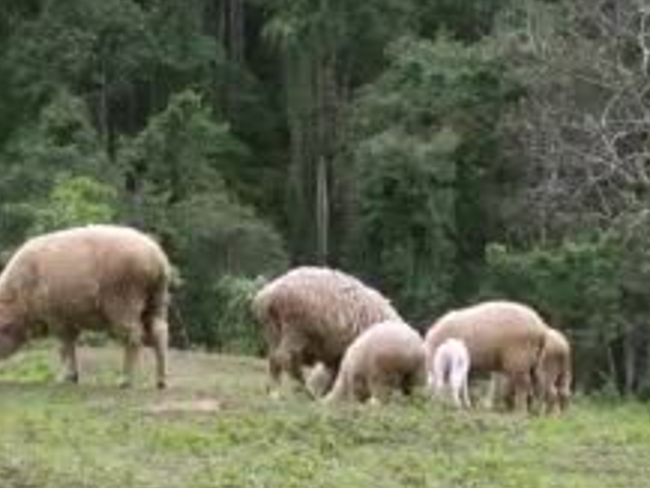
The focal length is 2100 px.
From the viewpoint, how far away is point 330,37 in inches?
2094

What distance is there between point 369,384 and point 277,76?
42.1 metres

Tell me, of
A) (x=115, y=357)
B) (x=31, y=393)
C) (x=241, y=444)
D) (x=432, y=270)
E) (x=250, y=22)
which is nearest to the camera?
(x=241, y=444)

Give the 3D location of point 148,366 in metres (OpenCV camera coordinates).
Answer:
(-1.52, 1.06, 18.40)

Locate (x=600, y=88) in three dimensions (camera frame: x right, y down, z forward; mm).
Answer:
(4960, -2812, 37629)

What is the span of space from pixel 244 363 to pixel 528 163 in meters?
23.0

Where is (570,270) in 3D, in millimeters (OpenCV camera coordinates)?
(4686, 519, 39966)

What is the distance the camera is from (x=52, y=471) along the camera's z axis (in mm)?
10801

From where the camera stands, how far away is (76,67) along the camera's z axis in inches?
2045

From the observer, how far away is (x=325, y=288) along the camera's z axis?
16725mm

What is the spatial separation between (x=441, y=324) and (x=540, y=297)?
78.9ft

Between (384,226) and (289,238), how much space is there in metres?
6.54

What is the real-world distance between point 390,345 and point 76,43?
37163 millimetres

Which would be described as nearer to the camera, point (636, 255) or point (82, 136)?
point (636, 255)

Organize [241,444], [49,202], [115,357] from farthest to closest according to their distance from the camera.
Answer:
[49,202] > [115,357] > [241,444]

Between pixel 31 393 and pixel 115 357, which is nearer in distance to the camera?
pixel 31 393

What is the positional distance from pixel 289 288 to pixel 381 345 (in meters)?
1.35

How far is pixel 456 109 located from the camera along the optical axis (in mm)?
46863

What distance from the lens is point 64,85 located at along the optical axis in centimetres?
5173

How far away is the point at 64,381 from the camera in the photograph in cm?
1615

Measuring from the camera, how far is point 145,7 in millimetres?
56251

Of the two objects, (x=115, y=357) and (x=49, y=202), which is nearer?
(x=115, y=357)

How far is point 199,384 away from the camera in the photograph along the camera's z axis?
16.8m
